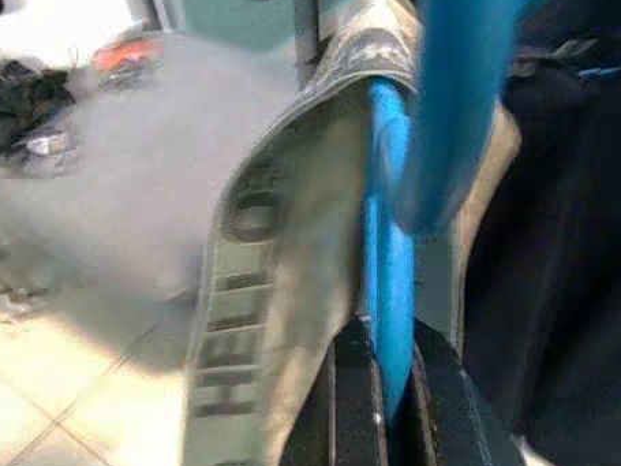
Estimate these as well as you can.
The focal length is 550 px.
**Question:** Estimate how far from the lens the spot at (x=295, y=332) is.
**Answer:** About 13.8 centimetres.

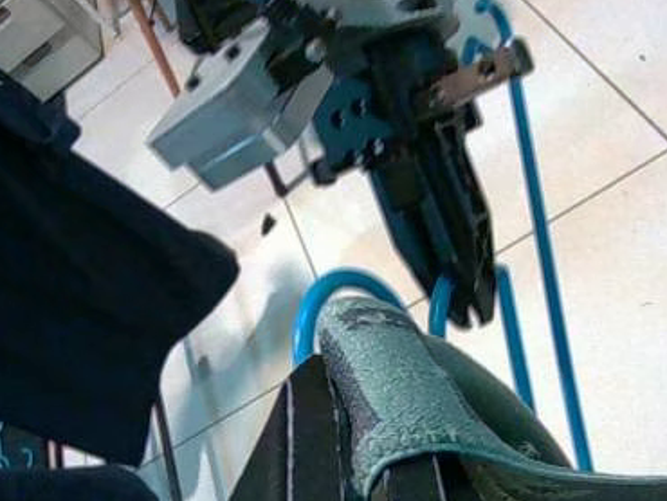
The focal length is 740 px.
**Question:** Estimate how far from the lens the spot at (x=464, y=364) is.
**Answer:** About 11.9 centimetres.

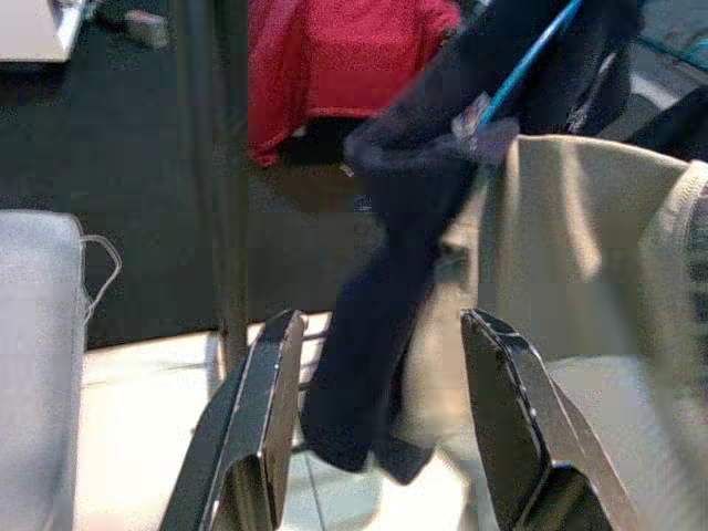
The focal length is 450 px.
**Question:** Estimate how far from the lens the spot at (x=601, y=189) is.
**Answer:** About 18.8 centimetres.

